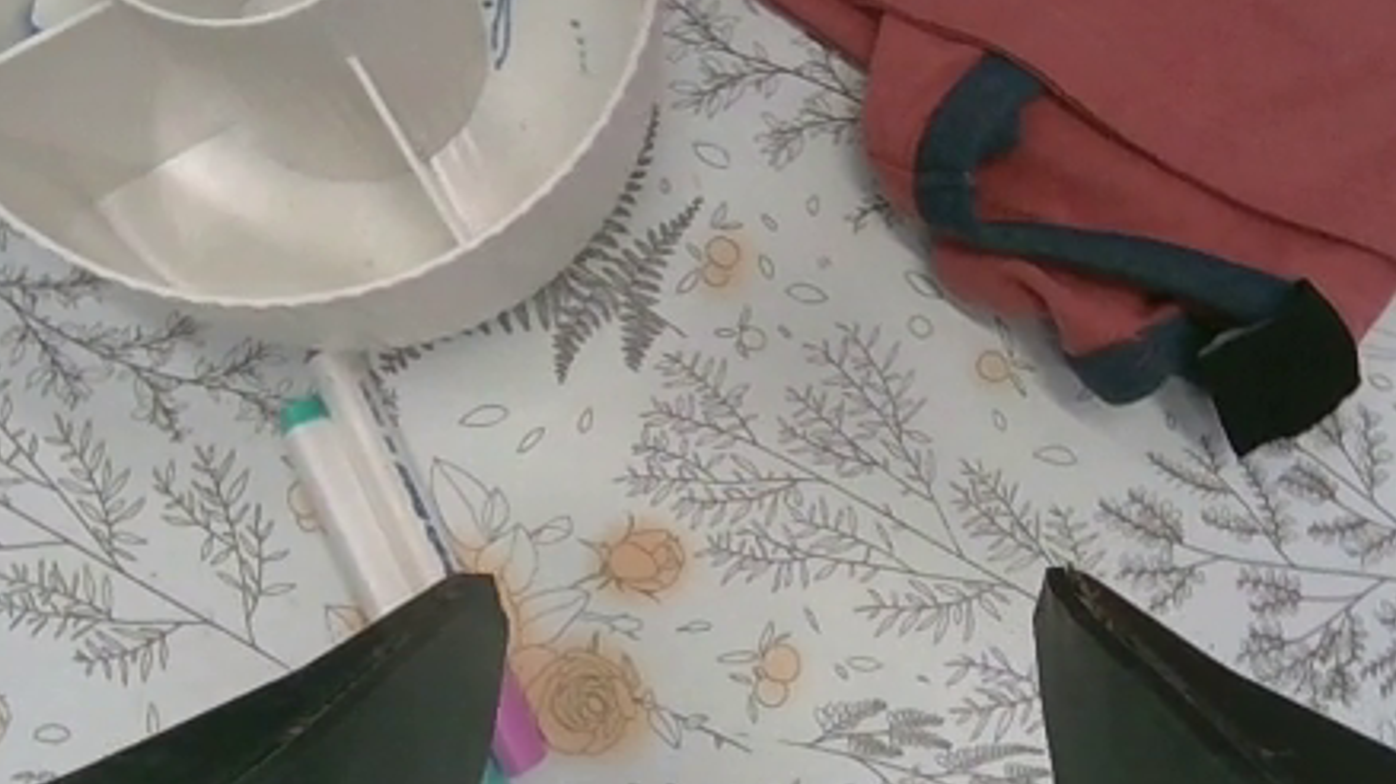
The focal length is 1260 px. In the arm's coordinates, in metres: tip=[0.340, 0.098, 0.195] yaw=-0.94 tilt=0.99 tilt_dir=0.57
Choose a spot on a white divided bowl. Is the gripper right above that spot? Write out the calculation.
White divided bowl: pixel (355, 148)
Going straight down, the gripper lands at: (717, 594)
Gap right in the picture ≈ -0.082 m
Gap up in the picture ≈ 0.097 m
Picture right, in the arm's axes = (cos(yaw), sin(yaw)) = (cos(-0.94), sin(-0.94)) = (0.590, -0.808)
Picture up, in the arm's axes = (-sin(yaw), cos(yaw)) = (0.808, 0.590)
Move = gap right × picture right + gap up × picture up = -0.082 × (0.590, -0.808) + 0.097 × (0.808, 0.590) = (0.030, 0.123) m
Target = tip + move = (0.340, 0.098) + (0.030, 0.123) = (0.370, 0.221) m
Distance to move = √(0.030² + 0.123²) = 0.127 m
Lined up (within 0.02 m)? 0.127 ≥ 0.02, so no
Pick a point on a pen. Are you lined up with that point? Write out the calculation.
Pen: pixel (320, 460)
Going straight down, the gripper lands at: (717, 594)
Gap right in the picture ≈ -0.100 m
Gap up in the picture ≈ 0.034 m
Picture right, in the arm's axes = (cos(yaw), sin(yaw)) = (cos(-0.94), sin(-0.94)) = (0.590, -0.808)
Picture up, in the arm's axes = (-sin(yaw), cos(yaw)) = (0.808, 0.590)
Move = gap right × picture right + gap up × picture up = -0.100 × (0.590, -0.808) + 0.034 × (0.808, 0.590) = (-0.032, 0.101) m
Target = tip + move = (0.340, 0.098) + (-0.032, 0.101) = (0.308, 0.199) m
Distance to move = √((-0.032)² + 0.101²) = 0.106 m
Lined up (within 0.02 m)? 0.106 ≥ 0.02, so no
